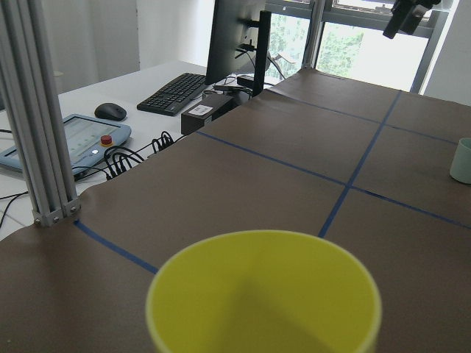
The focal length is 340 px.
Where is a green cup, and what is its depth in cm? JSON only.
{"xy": [460, 170], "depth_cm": 75.1}
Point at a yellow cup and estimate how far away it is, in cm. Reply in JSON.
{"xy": [251, 290], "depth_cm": 15.6}
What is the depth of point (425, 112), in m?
1.12
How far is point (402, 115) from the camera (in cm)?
108.3
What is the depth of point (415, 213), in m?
0.66
